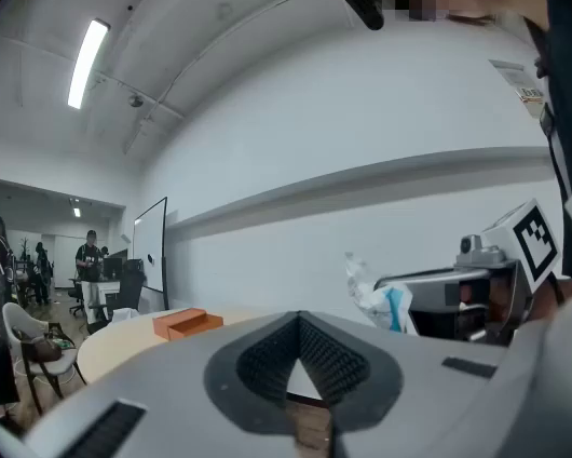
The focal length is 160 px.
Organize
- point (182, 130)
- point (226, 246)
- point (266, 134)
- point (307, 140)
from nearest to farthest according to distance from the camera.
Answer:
point (307, 140)
point (266, 134)
point (226, 246)
point (182, 130)

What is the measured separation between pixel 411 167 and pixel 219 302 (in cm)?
166.4

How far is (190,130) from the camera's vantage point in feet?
5.623

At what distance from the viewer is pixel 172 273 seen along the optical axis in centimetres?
173.0

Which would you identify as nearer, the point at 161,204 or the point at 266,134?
the point at 266,134

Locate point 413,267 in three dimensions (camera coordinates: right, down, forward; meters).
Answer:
(0.637, 0.189, 0.665)

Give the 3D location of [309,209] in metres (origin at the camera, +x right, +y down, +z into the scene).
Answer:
(0.143, -0.124, 0.994)

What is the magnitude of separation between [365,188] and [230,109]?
1452 millimetres

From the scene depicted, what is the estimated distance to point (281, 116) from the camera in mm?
1020

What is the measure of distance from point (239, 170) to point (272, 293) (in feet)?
2.927

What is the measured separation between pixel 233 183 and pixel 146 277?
151.2cm

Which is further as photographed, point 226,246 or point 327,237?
point 226,246

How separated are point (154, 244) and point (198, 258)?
49.1 centimetres

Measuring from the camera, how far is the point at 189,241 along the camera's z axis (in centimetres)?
159.8

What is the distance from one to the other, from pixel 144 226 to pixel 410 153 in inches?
101.48

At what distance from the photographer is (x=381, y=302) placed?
0.370 ft

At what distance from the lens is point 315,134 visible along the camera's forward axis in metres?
0.866

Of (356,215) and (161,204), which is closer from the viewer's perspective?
(356,215)

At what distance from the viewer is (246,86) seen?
4.312ft

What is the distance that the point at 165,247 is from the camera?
1.891m

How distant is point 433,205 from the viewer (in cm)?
65.2

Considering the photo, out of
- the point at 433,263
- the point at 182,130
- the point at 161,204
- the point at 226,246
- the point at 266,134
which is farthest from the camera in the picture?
the point at 182,130

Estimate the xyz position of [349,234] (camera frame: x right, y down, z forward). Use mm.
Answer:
(347, 32, 855)
